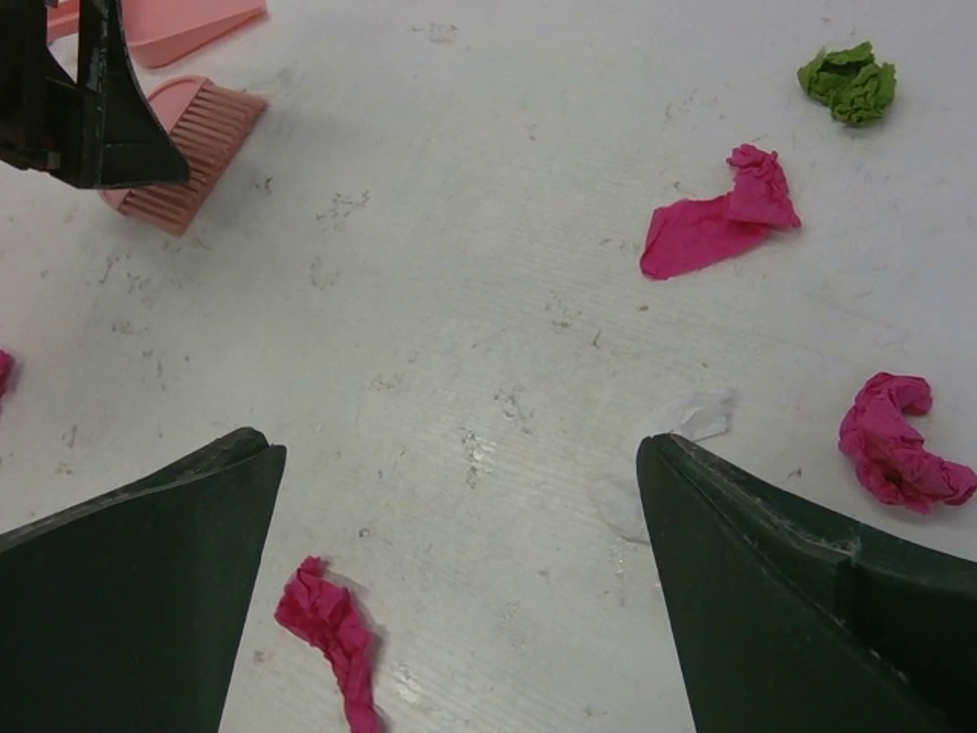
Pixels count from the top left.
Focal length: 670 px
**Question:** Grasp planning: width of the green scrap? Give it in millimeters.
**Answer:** Somewhere near 31 millimeters.

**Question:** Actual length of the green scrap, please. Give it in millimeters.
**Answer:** Looks like 46 millimeters.

